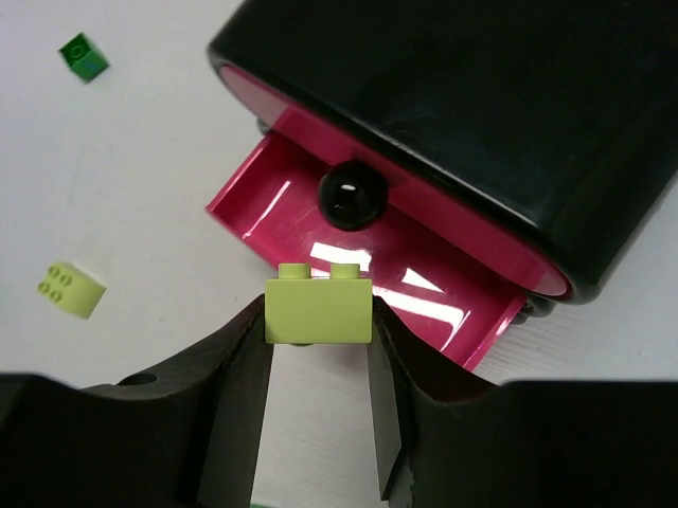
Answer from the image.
depth at the surface at (227, 38): 17 centimeters
distance from the surface at (465, 17) to the black knob at (350, 196): 8 centimeters
the black knob at (350, 196) vs the surface at (470, 265) closest: the black knob at (350, 196)
which farther the surface at (189, 176) or the surface at (488, 338): the surface at (189, 176)
